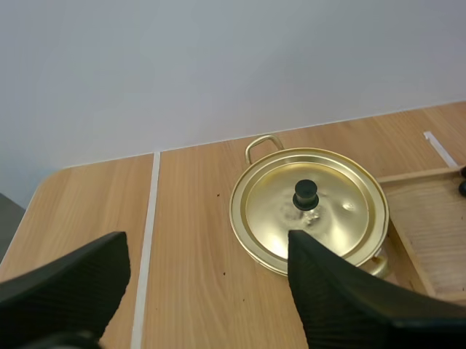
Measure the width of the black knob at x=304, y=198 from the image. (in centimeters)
2.3cm.
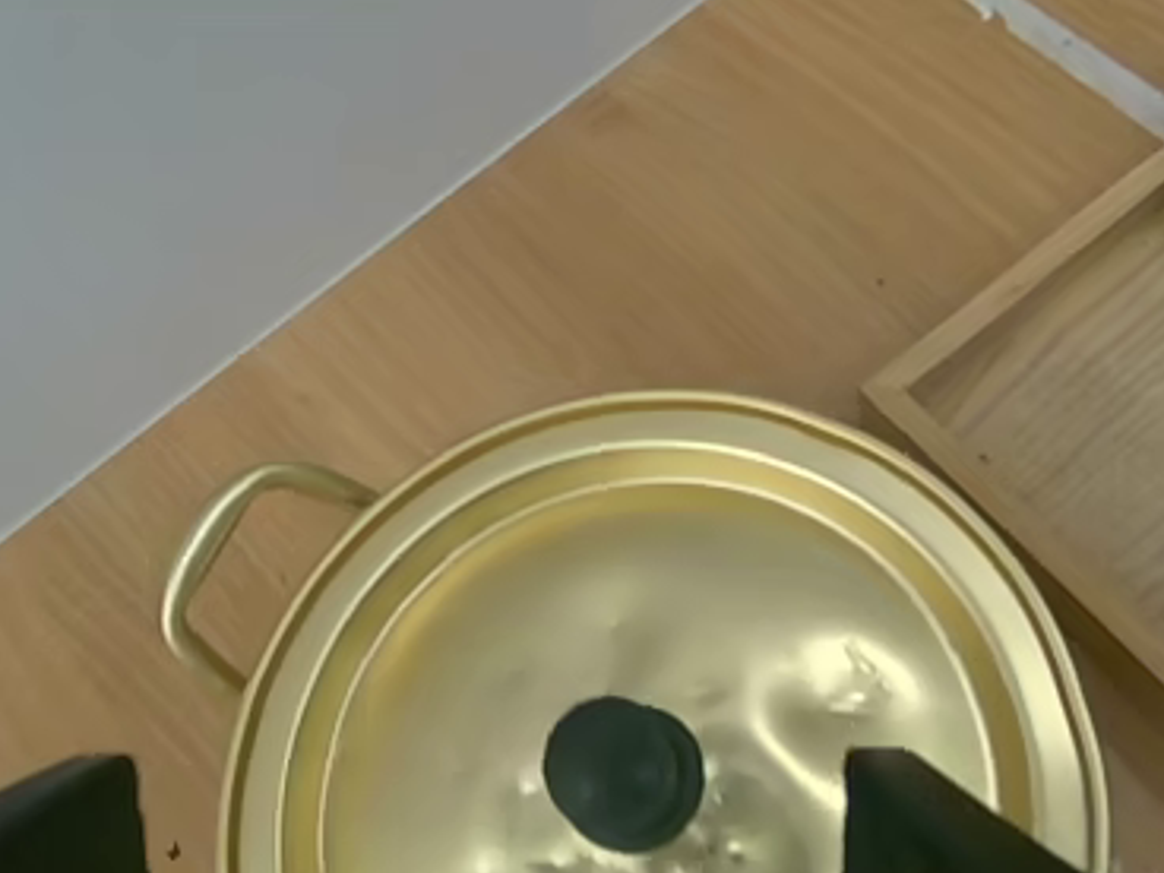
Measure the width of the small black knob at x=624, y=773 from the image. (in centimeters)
2.9cm.
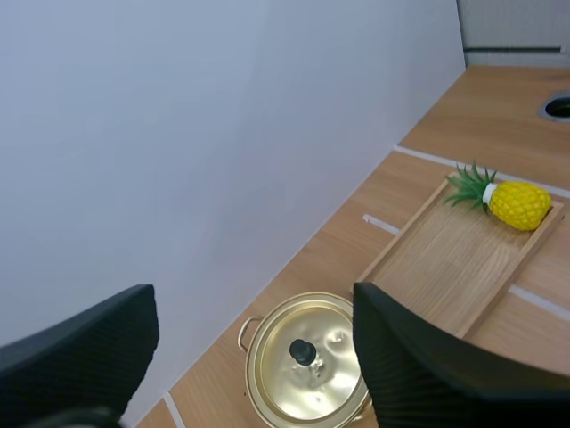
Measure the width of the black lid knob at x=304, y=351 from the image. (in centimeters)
3.3cm.
